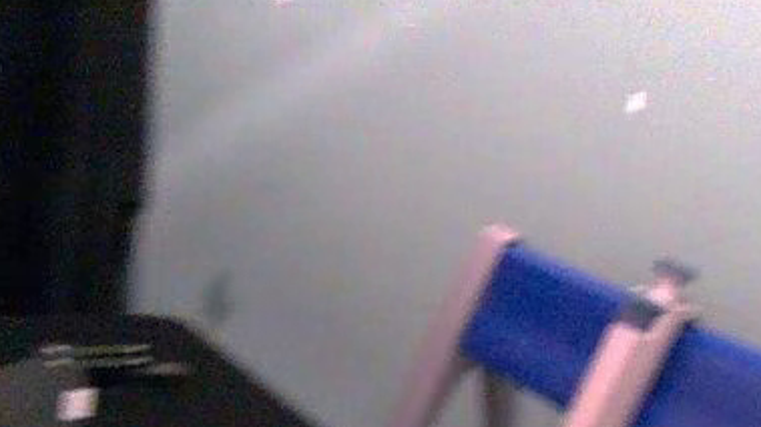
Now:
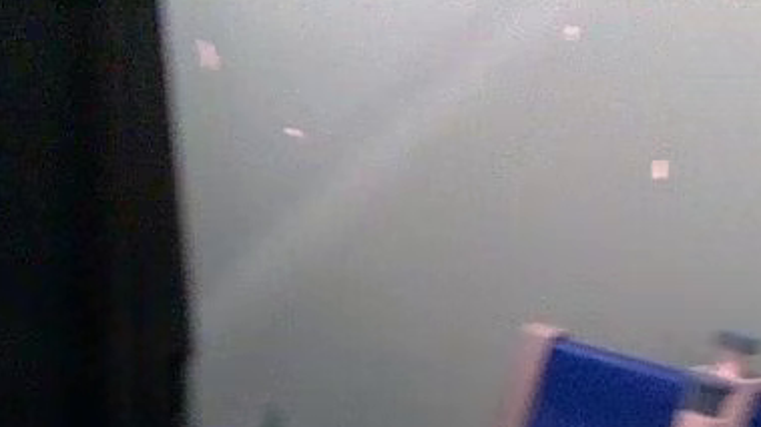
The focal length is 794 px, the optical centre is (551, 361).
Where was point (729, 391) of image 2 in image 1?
[660, 313]
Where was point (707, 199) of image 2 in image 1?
[672, 135]
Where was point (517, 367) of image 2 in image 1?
[469, 264]
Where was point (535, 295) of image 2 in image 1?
[494, 199]
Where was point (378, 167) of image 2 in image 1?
[358, 45]
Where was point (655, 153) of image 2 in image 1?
[631, 81]
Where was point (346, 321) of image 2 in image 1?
[304, 195]
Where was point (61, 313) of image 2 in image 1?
[5, 139]
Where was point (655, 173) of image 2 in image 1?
[628, 101]
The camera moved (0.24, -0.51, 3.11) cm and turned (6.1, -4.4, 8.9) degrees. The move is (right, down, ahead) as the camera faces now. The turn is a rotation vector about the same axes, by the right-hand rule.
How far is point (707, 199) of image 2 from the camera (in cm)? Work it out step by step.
Match in image 1: (672, 135)
Lens distortion: small
Corrected for the turn = (672, 135) rotated by (-6.1, 4.4, -8.9) degrees = (701, 201)
Disparity in x = 701 - 707 = -6 px, too small to triangulate
Depth by eye: about 46.5 cm
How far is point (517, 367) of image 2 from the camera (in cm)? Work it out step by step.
Match in image 1: (469, 264)
Lens distortion: small
Corrected for the turn = (469, 264) rotated by (-6.1, 4.4, -8.9) degrees = (523, 358)
Disparity in y = 358 - 367 = -9 px, too small to triangulate
Depth by eye: about 42.5 cm
